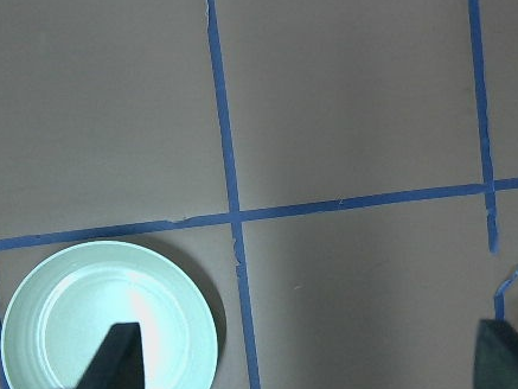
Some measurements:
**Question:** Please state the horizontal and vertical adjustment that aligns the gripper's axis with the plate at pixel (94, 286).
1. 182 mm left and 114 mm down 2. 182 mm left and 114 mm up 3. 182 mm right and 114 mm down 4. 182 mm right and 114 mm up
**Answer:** 1

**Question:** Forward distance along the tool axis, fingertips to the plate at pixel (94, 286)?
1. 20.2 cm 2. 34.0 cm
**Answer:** 2

